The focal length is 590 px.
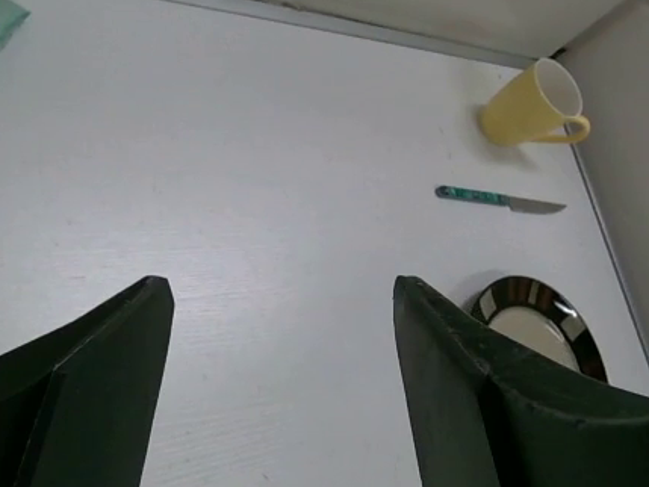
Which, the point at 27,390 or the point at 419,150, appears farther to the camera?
the point at 419,150

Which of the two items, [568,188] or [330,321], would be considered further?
[568,188]

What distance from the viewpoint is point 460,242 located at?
2.206 feet

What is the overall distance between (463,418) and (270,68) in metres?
0.56

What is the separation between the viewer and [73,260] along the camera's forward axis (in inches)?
16.98

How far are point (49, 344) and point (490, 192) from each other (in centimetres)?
68.7

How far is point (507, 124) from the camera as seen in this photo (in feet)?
2.43

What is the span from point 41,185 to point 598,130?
0.79m

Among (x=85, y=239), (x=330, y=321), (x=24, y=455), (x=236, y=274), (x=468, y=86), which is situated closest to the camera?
(x=24, y=455)

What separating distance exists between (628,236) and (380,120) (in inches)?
17.50

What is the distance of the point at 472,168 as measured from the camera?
28.72 inches

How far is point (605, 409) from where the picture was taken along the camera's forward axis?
65mm

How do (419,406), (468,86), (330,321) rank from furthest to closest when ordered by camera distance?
1. (468,86)
2. (330,321)
3. (419,406)

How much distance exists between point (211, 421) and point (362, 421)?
0.466ft

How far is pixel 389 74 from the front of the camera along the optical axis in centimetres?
70.5

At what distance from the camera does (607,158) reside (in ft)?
2.92

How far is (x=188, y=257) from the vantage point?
482mm

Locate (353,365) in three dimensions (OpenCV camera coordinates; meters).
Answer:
(0.025, 0.109, 0.537)

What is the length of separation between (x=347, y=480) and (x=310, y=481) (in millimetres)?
35

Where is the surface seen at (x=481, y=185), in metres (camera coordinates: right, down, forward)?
(0.192, -0.072, 0.729)

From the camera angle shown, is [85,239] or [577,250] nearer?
[85,239]

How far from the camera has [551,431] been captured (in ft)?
0.19

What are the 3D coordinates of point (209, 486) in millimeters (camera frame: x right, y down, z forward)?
(-85, 178, 438)
